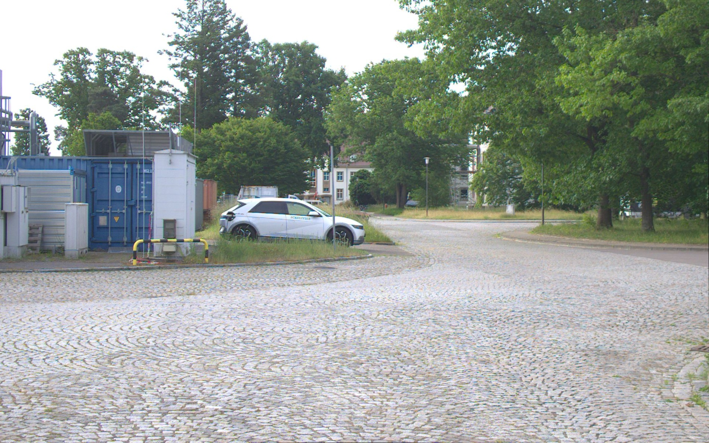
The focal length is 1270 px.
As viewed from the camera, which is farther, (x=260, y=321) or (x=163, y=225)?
(x=163, y=225)

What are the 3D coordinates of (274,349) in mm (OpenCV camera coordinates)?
(-833, 1405, 13524)

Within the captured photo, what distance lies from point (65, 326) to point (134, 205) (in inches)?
785

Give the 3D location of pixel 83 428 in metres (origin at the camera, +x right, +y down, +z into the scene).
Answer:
(-1.81, 1.42, 8.54)

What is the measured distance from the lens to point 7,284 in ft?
79.8

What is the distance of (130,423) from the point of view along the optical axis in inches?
345

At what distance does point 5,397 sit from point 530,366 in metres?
5.35

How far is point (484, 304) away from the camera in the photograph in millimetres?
19418

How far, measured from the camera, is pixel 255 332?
1511 cm

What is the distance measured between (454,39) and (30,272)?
1051 inches

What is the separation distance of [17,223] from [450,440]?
22800 millimetres

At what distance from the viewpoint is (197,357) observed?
1262cm

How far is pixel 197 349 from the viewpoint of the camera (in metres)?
13.3

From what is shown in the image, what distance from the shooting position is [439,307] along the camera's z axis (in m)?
18.8

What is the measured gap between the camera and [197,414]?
30.9 ft

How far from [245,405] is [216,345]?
424cm

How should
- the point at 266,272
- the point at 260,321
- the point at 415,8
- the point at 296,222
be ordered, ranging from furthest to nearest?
the point at 415,8 → the point at 296,222 → the point at 266,272 → the point at 260,321

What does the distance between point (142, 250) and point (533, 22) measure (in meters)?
21.1

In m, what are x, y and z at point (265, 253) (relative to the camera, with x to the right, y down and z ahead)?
(-2.20, 0.93, 32.16)

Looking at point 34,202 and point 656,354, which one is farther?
point 34,202

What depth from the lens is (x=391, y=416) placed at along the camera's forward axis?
374 inches

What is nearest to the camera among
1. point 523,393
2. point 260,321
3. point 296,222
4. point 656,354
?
point 523,393

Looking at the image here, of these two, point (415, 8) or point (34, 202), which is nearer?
point (34, 202)
